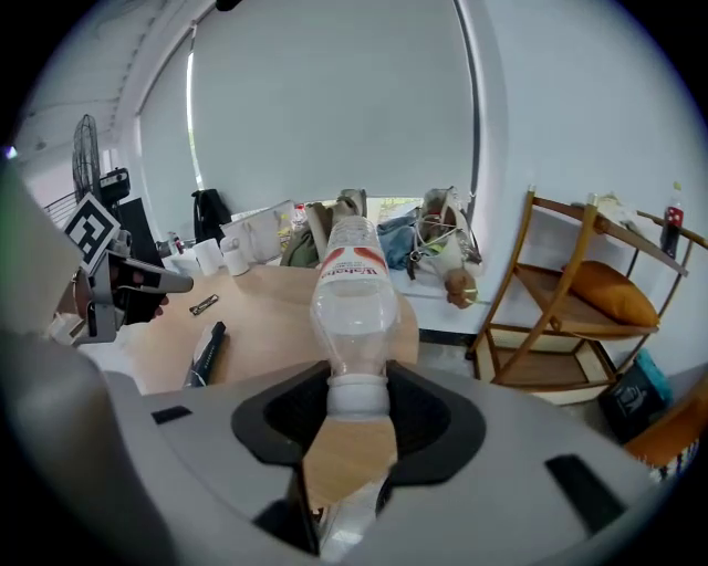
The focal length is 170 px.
the surface at 373,400 depth from viewpoint - 3.4 in
the surface at 280,189 depth from viewpoint - 30.0 in
the surface at 247,310 depth from viewpoint - 13.8 in
the surface at 490,191 depth from viewpoint - 16.9 in
the surface at 399,417 depth from viewpoint - 3.2 in
the surface at 346,132 depth from viewpoint - 21.5 in
